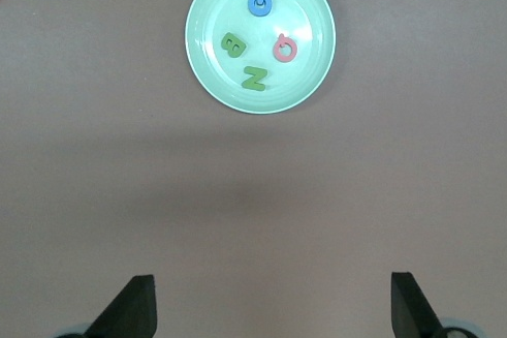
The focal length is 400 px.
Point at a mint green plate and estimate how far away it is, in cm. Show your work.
Pixel: (257, 75)
Edges: (185, 36), (335, 36)
Size in pixels = 335 − 185 = 150 px
Real size ≈ 19.9 cm
Depth = focal length × real size ÷ size in pixels = 400 × 19.9 ÷ 150 = 53.1 cm
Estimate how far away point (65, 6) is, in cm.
54.6
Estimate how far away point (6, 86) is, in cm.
56.4
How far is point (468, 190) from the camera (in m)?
0.574
